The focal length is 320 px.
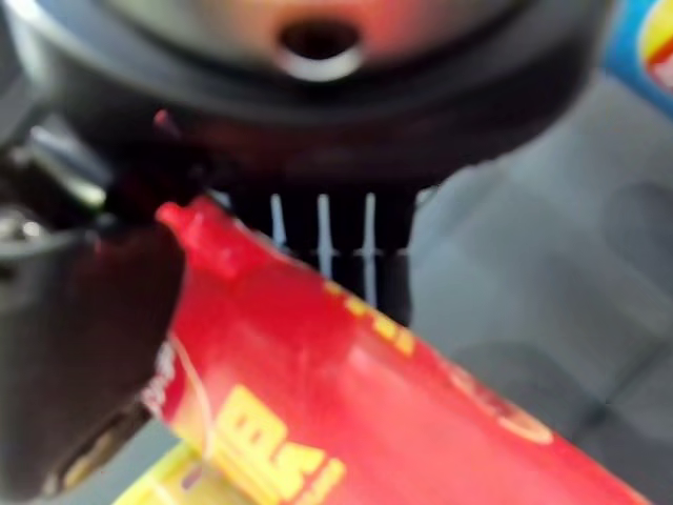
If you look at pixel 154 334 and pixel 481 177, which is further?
pixel 481 177

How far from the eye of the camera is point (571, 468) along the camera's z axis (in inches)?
2.71

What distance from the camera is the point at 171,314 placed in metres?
0.073

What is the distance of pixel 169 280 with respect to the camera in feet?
0.229

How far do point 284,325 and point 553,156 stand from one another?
0.938 ft

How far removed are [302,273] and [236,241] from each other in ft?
0.065

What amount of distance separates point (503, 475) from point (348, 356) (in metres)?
0.040

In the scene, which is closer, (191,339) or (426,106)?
(426,106)

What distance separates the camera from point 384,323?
84 millimetres

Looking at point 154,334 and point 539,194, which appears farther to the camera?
point 539,194

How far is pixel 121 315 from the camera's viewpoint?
0.063 metres

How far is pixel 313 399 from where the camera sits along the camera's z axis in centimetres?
7.3

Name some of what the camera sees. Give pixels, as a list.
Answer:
- red can (347, 389)

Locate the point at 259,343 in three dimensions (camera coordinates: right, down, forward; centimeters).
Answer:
(-1.9, 2.0, 7.7)

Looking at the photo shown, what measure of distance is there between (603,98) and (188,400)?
35.8 cm

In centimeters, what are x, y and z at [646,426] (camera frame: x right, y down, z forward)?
(21.7, 11.4, 21.7)

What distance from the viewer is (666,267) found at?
0.756 feet

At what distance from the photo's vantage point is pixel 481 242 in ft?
0.869
